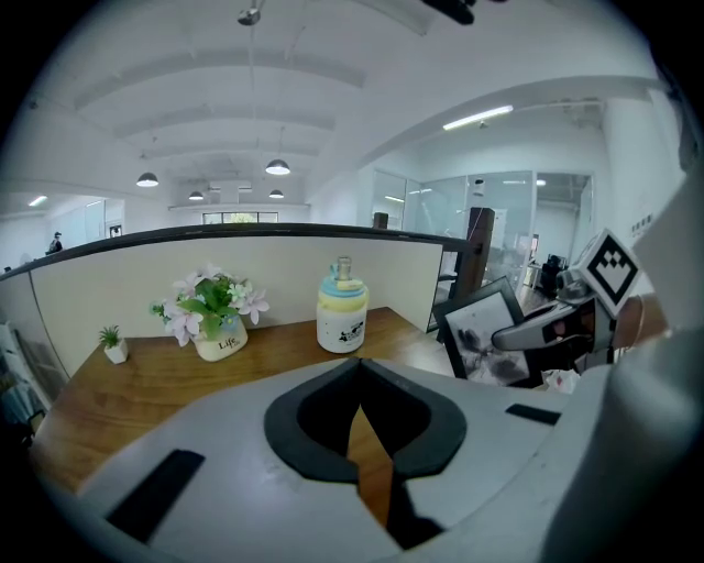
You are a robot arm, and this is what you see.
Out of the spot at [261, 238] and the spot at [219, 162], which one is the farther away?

the spot at [219, 162]

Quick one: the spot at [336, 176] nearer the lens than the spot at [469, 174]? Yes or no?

no

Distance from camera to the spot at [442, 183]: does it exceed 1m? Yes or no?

yes

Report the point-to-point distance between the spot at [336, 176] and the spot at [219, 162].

3.55m

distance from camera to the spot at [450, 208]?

3.17m

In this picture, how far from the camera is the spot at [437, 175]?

3.18m

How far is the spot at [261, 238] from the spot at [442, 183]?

4.12m

